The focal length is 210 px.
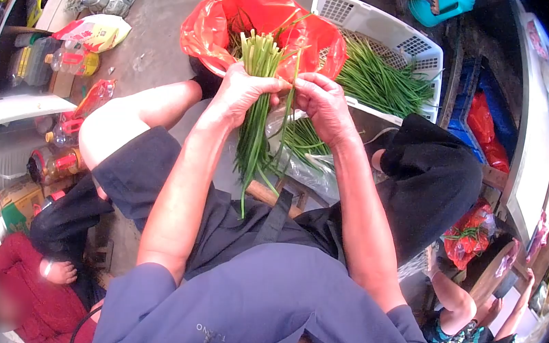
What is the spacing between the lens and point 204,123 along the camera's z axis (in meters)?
0.263

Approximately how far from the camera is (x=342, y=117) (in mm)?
298

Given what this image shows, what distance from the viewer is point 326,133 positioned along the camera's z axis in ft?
1.073

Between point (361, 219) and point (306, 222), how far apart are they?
0.118 metres

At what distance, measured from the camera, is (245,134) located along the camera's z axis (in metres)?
0.369

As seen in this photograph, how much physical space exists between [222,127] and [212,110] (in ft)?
0.089

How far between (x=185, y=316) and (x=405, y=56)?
94.5 centimetres

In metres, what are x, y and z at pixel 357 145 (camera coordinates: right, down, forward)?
(0.129, -0.040, 0.305)

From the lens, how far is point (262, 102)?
324mm

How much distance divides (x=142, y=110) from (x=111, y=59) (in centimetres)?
60.0

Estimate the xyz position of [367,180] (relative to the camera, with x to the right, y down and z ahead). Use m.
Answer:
(0.142, 0.012, 0.302)

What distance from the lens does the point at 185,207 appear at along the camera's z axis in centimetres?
26.7

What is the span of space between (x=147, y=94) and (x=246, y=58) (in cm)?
23.3

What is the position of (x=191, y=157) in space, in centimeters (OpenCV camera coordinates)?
(-11.0, -1.9, 26.4)

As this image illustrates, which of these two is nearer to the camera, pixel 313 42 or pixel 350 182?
pixel 350 182

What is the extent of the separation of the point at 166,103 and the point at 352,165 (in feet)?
1.200

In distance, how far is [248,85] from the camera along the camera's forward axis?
26.7 centimetres

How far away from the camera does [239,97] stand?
0.267 meters

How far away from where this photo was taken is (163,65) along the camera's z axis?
0.595 metres
